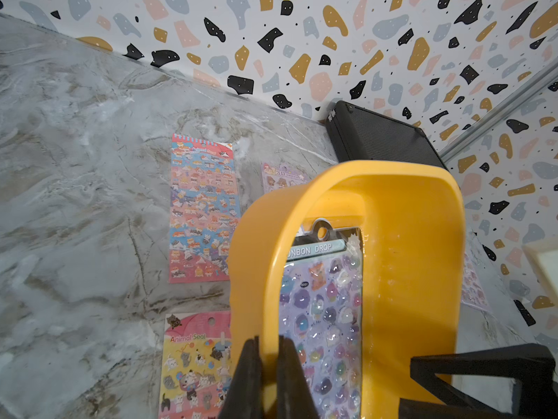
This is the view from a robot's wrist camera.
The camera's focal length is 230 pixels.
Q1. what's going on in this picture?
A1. a black gripper is at a yellow plastic bin above a grey marbled surface with colorful sticker sheets on it.

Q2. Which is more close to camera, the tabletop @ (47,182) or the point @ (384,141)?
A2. The tabletop

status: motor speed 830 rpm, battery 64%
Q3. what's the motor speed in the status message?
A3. the motor speed is 830 rpm.

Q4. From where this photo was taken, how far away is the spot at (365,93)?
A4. 22.2 inches

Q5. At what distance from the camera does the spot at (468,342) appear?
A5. 16.1 inches

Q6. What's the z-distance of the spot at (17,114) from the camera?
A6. 10.5 inches

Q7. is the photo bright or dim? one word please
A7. dim

